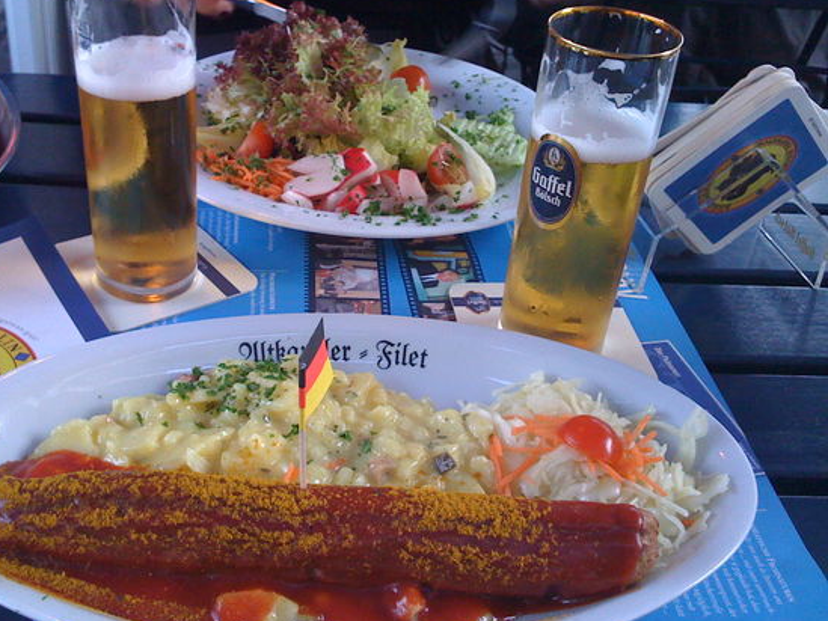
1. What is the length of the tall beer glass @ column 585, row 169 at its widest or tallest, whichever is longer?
150 millimeters
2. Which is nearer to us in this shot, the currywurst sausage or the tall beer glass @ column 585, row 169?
the currywurst sausage
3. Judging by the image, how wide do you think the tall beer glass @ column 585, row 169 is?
52 millimeters
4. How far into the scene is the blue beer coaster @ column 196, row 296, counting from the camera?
693 millimeters
